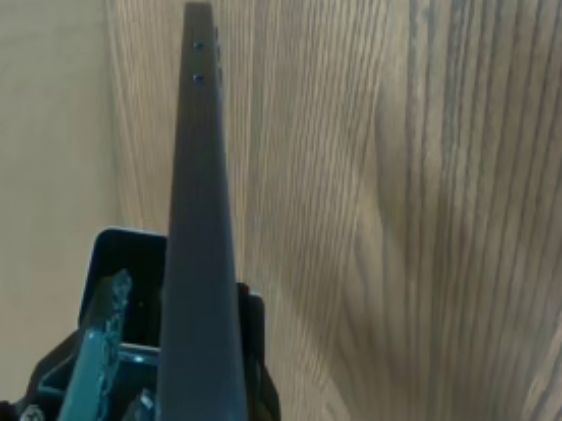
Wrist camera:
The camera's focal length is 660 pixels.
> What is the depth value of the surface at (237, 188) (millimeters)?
The depth of the surface at (237, 188) is 464 mm.
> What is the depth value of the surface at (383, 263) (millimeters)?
The range from the camera to the surface at (383, 263) is 392 mm.
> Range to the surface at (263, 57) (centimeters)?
The camera is separated from the surface at (263, 57) by 40.0 cm.
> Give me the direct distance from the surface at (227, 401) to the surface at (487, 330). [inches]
A straight line from the surface at (227, 401) to the surface at (487, 330) would be 12.3 in long.
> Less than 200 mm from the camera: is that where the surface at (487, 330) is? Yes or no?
No
